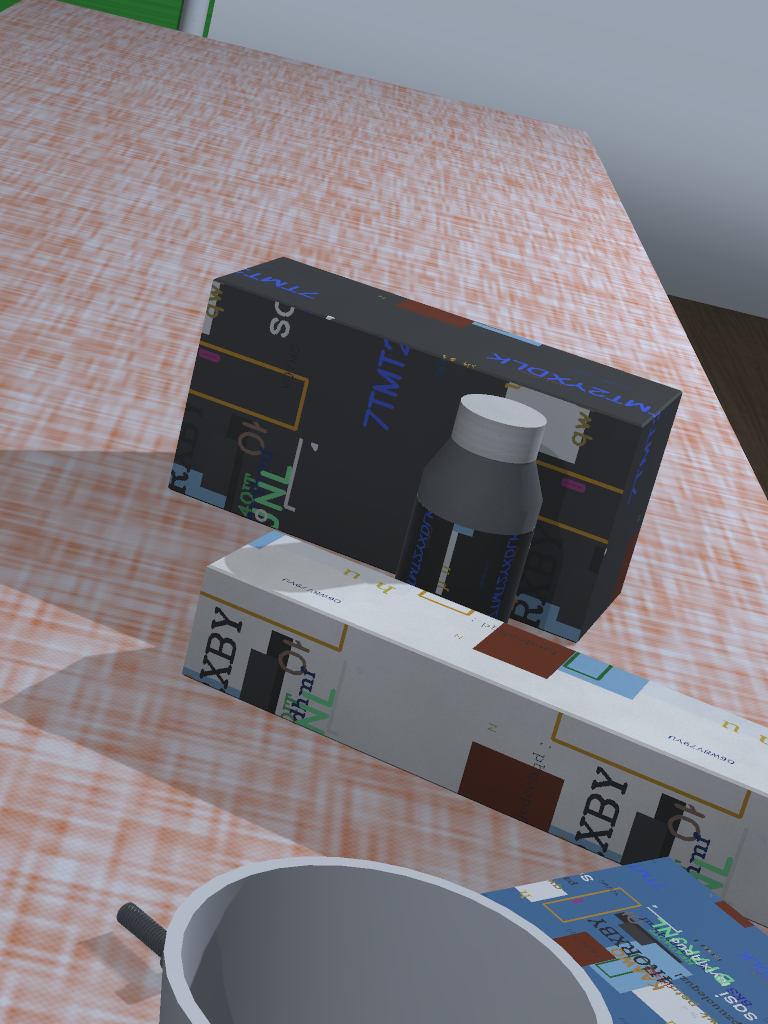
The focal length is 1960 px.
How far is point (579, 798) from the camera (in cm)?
57.8
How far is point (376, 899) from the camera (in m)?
0.381
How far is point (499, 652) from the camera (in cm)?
60.2
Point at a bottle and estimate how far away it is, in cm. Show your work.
Location: (477, 507)
Opposite edges: (420, 486), (536, 519)
Span in the image = √((536 - 420)² + (519 - 486)²) = 121 px
Physical span ≈ 4.1 cm
Distance from the camera = focal length · physical span / span in the image = 1960 · 4.1 / 121 = 66.4 cm
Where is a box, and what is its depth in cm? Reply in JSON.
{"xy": [375, 403], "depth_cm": 73.0}
